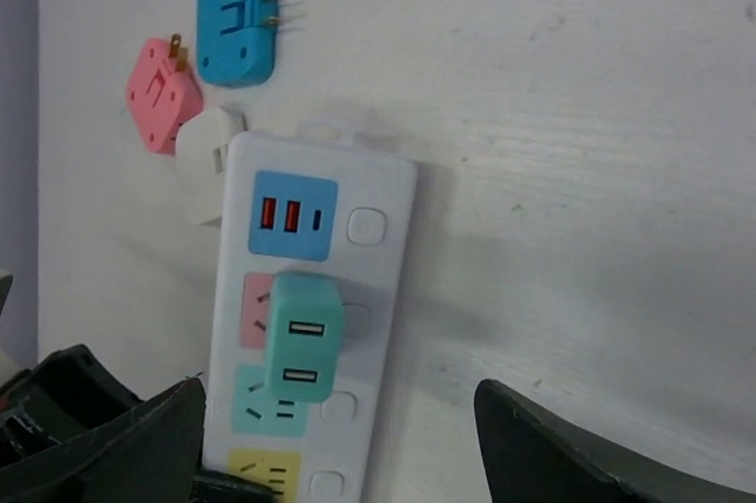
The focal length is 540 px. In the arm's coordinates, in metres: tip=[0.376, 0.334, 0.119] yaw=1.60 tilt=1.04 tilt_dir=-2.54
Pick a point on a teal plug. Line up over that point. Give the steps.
Teal plug: at (307, 312)
Going straight down, the gripper lands at: (508, 358)
Gap right in the picture ≈ -0.046 m
Gap up in the picture ≈ 0.020 m
Picture right, in the arm's axes = (cos(yaw), sin(yaw)) = (cos(1.60), sin(1.60)) = (-0.029, 1.000)
Picture up, in the arm's axes = (-sin(yaw), cos(yaw)) = (-1.000, -0.029)
Move = gap right · picture right + gap up · picture up = -0.046 · (-0.029, 1.000) + 0.020 · (-1.000, -0.029) = (-0.019, -0.047) m
New position = tip + move = (0.376, 0.334) + (-0.019, -0.047) = (0.357, 0.287) m
Length of the move = √((-0.019)² + (-0.047)²) = 0.051 m
Lined up before the move (within 0.02 m)? 0.051 ≥ 0.02, so no
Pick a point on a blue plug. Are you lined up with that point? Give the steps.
Blue plug: at (237, 17)
Going straight down, the gripper lands at: (508, 358)
Gap right in the picture ≈ -0.147 m
Gap up in the picture ≈ 0.177 m
Picture right, in the arm's axes = (cos(yaw), sin(yaw)) = (cos(1.60), sin(1.60)) = (-0.029, 1.000)
Picture up, in the arm's axes = (-sin(yaw), cos(yaw)) = (-1.000, -0.029)
Move = gap right · picture right + gap up · picture up = -0.147 · (-0.029, 1.000) + 0.177 · (-1.000, -0.029) = (-0.173, -0.152) m
New position = tip + move = (0.376, 0.334) + (-0.173, -0.152) = (0.203, 0.182) m
Length of the move = √((-0.173)² + (-0.152)²) = 0.230 m
Lined up (within 0.02 m)? 0.230 ≥ 0.02, so no
